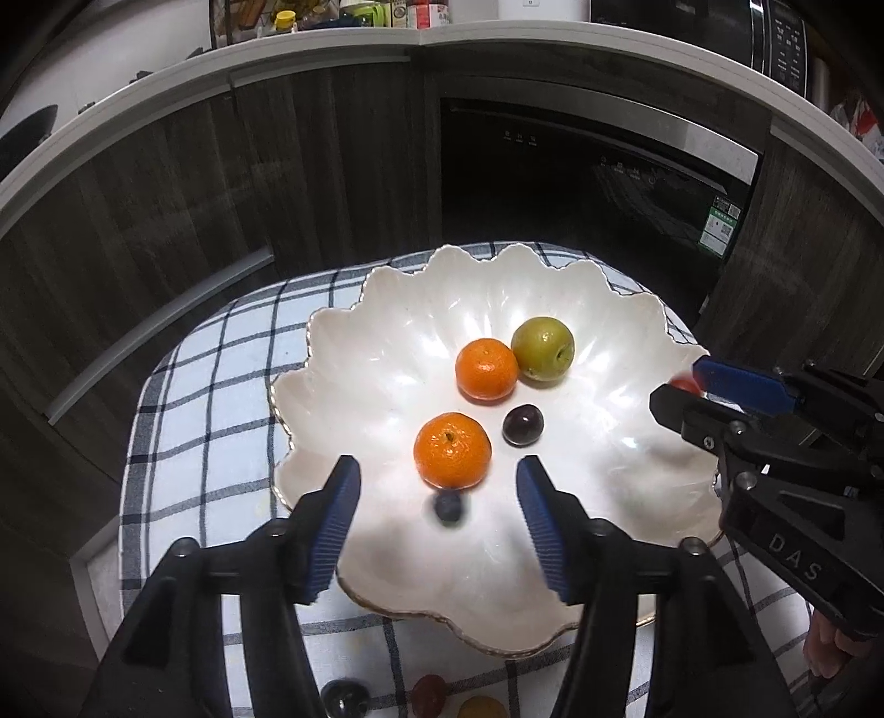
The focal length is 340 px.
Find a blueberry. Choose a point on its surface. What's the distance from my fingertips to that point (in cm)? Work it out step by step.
Where the fingertips would meet: pixel (437, 464), depth ≈ 13.1 cm
Blueberry: pixel (523, 425), depth ≈ 20.9 cm
Forward = object depth − fingertip depth = 20.9 − 13.1 = 7.8 cm
Right of the fingertips ≈ 5.4 cm
Down from the fingertips ≈ -0.4 cm
Total distance = √(forward² + right² + down²) = √(7.8² + 5.4² + (-0.4)²) = 9.5 cm
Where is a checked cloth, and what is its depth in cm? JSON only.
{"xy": [207, 442], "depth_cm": 22.4}
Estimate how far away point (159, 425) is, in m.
0.228
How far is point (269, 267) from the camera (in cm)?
56.1
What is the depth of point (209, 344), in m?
0.296
